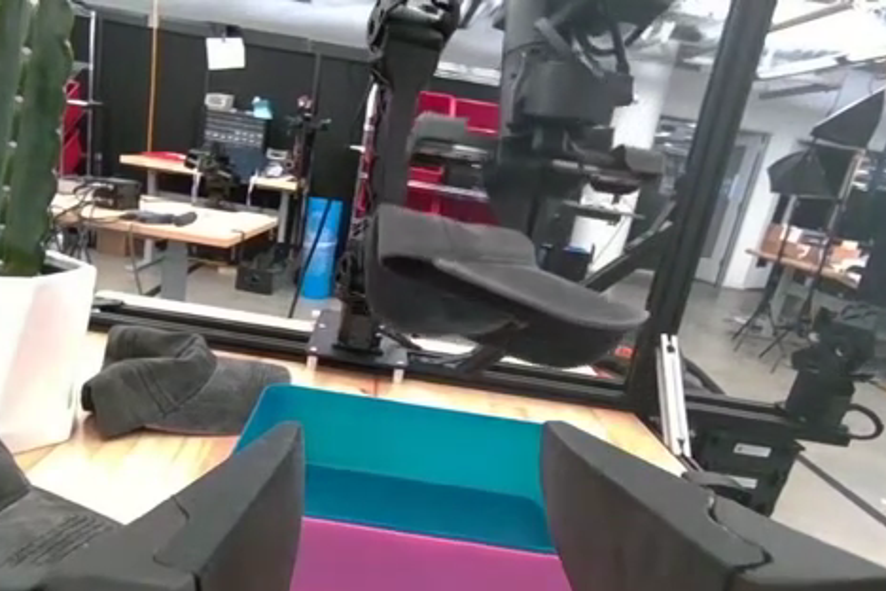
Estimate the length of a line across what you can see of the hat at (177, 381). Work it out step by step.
True size ≈ 19.7 cm
Opposite edges: (89, 381), (288, 381)
Size in pixels = 288 − 89 = 199 px
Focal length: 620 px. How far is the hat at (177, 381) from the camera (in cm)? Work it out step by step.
Distance from the camera = focal length × true size ÷ size in pixels = 620 × 19.7 ÷ 199 = 61.4 cm
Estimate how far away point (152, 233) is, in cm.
201.6
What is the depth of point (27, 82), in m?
0.43
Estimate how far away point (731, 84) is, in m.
0.69
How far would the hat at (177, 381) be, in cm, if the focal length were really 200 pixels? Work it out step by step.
Distance from the camera = focal length × true size ÷ size in pixels = 200 × 19.7 ÷ 199 = 19.8 cm
